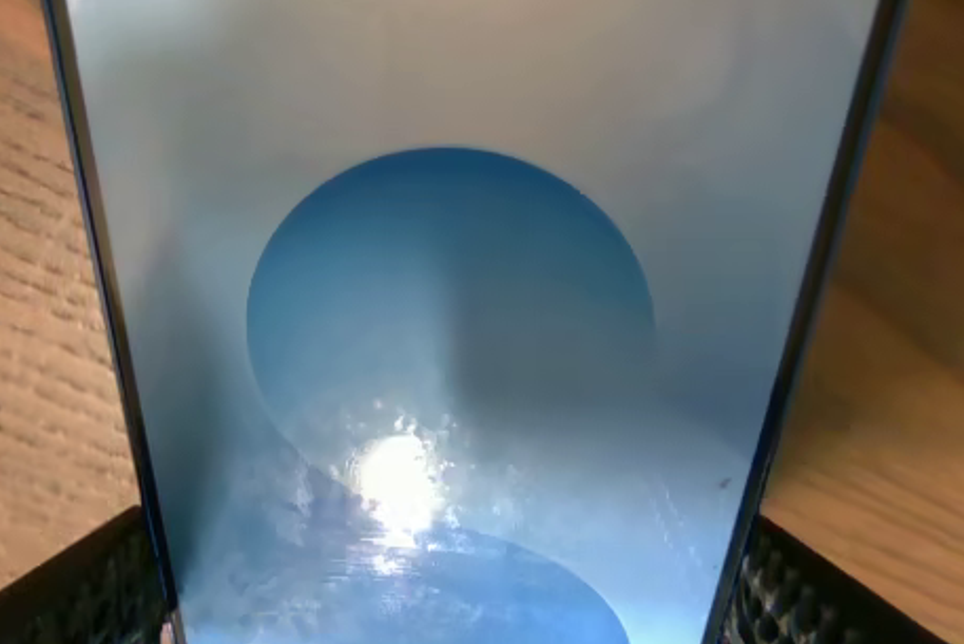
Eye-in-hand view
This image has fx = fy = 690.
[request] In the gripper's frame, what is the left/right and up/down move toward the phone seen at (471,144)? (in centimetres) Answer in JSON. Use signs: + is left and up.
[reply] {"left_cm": -0.3, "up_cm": 5.7}
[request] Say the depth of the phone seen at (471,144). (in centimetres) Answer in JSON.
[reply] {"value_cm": 6.8}
